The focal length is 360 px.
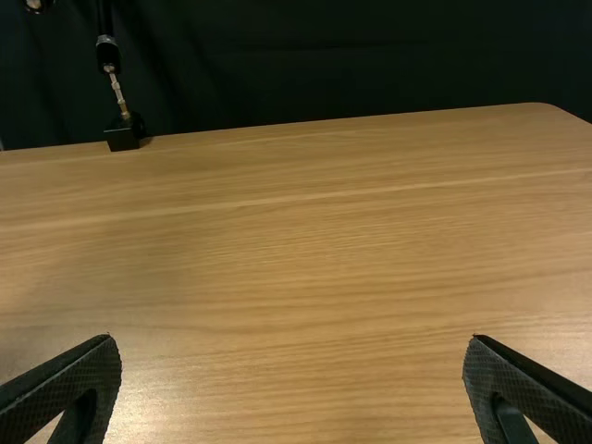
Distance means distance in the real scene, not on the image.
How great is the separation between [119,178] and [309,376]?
15.17 inches

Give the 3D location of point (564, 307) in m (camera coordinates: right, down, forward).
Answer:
(0.207, 0.063, 0.268)

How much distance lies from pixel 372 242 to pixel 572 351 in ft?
0.549

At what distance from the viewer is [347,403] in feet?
0.733

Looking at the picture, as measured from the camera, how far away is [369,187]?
0.423 meters

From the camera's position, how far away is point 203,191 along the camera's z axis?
1.454 ft

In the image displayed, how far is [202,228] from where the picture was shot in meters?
0.384

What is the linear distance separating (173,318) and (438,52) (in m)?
0.627

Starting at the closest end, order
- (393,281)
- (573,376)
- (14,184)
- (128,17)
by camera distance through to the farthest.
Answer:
(573,376), (393,281), (14,184), (128,17)

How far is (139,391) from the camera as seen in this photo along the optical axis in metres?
0.240

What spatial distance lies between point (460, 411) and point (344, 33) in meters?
0.596

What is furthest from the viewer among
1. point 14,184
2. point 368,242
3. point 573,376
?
point 14,184

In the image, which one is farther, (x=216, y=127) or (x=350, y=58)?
(x=216, y=127)

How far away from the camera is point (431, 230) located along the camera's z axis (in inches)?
13.84

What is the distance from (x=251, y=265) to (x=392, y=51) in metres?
0.506

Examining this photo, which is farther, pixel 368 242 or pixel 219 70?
pixel 219 70

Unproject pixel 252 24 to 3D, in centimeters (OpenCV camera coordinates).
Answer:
(-6.5, -33.9, 60.5)

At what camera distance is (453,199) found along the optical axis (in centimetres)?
39.1

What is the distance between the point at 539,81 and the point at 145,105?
74.3 cm

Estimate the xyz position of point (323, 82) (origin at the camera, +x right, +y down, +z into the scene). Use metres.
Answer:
(0.061, -0.260, 0.661)

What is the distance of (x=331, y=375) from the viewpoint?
0.786ft

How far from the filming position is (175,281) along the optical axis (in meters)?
0.321
